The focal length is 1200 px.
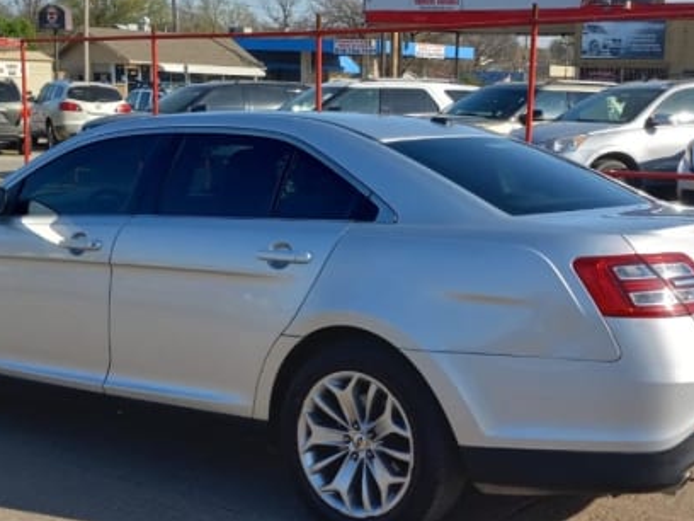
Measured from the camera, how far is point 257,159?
5.21 metres

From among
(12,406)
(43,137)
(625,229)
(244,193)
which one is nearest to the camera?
(625,229)

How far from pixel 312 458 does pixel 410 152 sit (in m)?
1.32

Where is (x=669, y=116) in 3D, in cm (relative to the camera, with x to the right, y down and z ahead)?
(402, -179, 1475)

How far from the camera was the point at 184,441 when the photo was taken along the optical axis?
19.9 feet

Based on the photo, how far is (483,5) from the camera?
47.8 metres

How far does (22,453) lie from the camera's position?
5.84 meters

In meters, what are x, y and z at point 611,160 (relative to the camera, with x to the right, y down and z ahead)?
(3.14, -1.18, 14.09)

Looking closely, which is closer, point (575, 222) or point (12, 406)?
point (575, 222)

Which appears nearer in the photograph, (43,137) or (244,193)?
(244,193)

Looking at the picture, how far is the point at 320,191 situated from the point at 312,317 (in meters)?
0.59

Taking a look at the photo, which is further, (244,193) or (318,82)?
(318,82)

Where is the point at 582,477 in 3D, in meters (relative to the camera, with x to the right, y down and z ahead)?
(0.82, 0.76, 4.14)

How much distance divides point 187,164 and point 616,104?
34.0ft

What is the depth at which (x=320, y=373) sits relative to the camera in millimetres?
4659

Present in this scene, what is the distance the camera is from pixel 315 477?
4.74 m

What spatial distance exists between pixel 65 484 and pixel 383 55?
5206 centimetres

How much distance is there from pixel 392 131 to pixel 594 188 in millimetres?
926

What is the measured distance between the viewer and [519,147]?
18.0ft

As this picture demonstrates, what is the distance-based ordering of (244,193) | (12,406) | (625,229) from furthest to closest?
(12,406), (244,193), (625,229)

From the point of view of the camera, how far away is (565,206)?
15.8 feet

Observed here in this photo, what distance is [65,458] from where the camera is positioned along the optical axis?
5769mm

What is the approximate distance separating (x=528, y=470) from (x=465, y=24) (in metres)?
8.57
